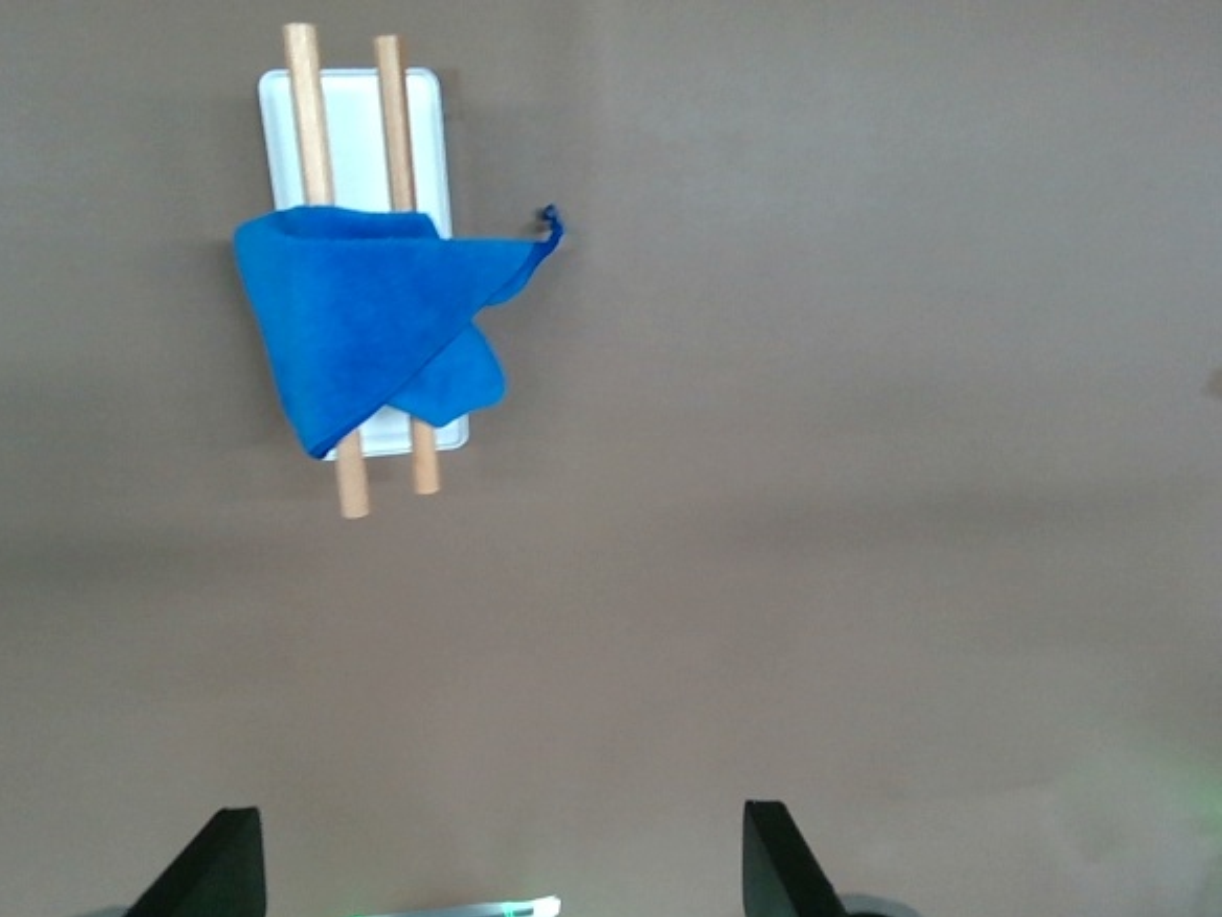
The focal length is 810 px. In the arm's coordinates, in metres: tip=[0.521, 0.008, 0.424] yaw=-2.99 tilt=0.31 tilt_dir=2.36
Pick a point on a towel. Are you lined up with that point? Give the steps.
Towel: pixel (373, 327)
Where the gripper would land: (432, 436)
Gap right in the picture ≈ -0.026 m
Gap up in the picture ≈ 0.067 m
Picture right, in the arm's axes = (cos(yaw), sin(yaw)) = (cos(-2.99), sin(-2.99)) = (-0.989, -0.151)
Picture up, in the arm's axes = (-sin(yaw), cos(yaw)) = (0.151, -0.989)
Move = gap right · picture right + gap up · picture up = -0.026 · (-0.989, -0.151) + 0.067 · (0.151, -0.989) = (0.036, -0.062) m
Goal = tip + move = (0.521, 0.008) + (0.036, -0.062) = (0.557, -0.054) m
Length of the move = √(0.036² + (-0.062)²) = 0.072 m
Lined up (within 0.02 m)? 0.072 ≥ 0.02, so no
